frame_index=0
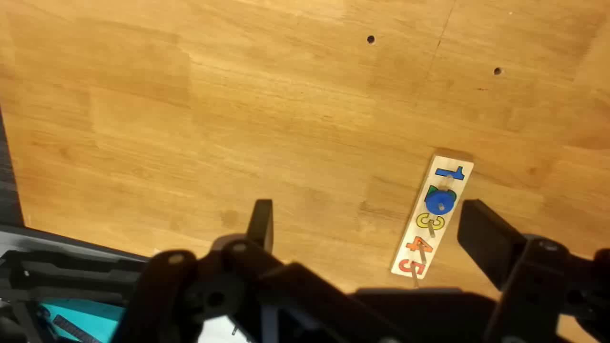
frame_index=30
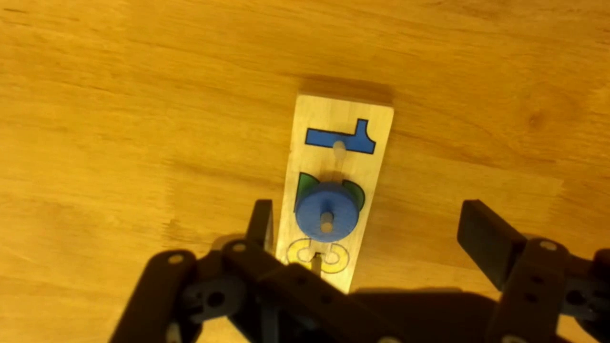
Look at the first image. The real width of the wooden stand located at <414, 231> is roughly 2.2 inches.
